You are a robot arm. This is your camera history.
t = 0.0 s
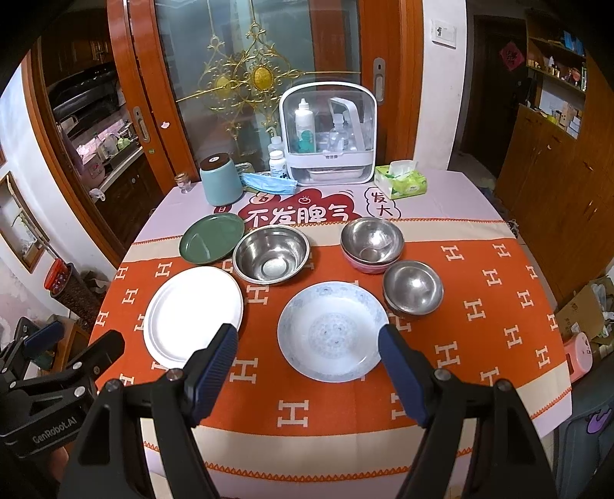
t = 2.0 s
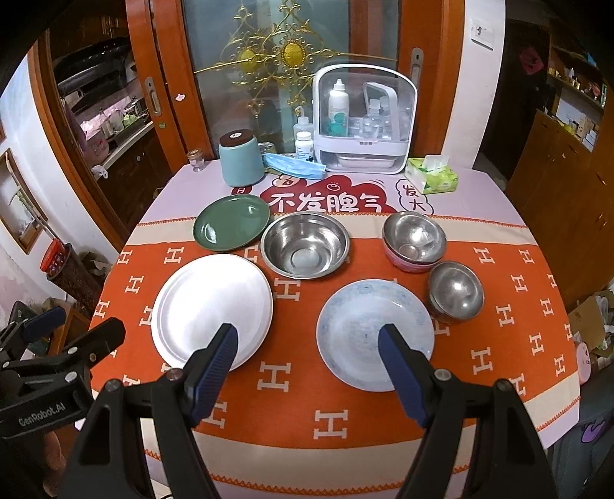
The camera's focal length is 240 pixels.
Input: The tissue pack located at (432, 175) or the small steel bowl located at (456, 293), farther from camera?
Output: tissue pack
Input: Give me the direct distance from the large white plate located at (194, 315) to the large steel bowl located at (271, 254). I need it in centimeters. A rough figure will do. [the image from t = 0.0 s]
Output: 21
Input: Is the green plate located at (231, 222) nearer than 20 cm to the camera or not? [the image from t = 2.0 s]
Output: no
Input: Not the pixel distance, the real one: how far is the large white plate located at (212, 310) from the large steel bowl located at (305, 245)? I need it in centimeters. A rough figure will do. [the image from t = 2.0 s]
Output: 21
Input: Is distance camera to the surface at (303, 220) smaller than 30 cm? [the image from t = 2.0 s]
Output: no
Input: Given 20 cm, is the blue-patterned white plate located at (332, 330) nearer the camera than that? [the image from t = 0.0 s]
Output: no
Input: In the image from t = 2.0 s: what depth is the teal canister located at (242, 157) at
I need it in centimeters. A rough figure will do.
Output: 53
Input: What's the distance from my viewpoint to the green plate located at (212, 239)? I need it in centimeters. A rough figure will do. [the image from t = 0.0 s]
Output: 56
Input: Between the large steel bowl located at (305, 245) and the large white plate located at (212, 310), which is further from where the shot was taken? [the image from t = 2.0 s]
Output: large steel bowl
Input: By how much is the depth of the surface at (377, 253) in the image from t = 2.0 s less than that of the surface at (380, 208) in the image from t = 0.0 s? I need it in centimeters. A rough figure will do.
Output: 15
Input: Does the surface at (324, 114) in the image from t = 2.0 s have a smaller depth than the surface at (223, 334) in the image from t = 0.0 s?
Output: no
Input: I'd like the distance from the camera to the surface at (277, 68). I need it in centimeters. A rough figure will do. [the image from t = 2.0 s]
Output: 50
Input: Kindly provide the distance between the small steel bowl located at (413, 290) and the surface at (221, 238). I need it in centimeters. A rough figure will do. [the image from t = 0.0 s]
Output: 45
